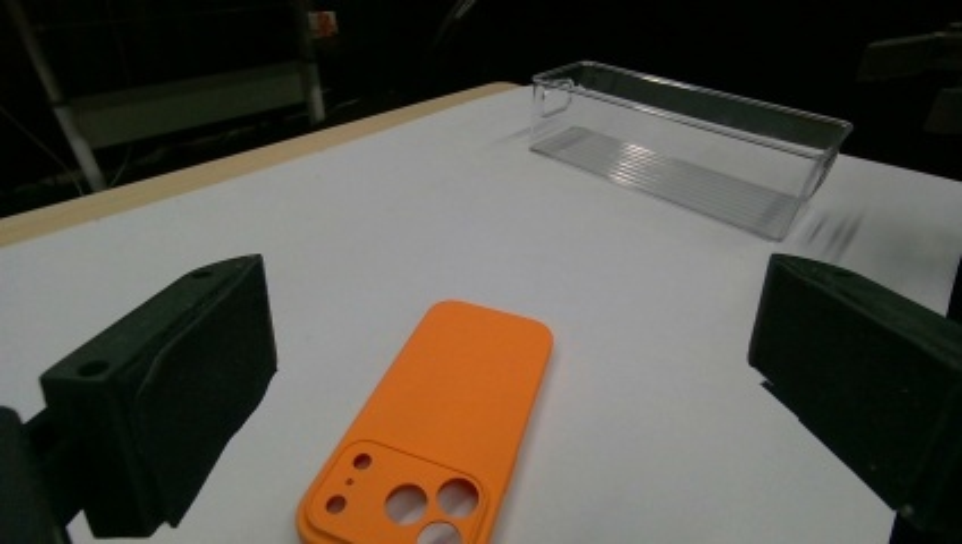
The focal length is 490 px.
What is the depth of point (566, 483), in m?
0.218
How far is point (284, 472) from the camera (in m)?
0.218
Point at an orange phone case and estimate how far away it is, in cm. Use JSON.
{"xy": [409, 486], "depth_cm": 20.3}
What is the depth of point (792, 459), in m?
0.232
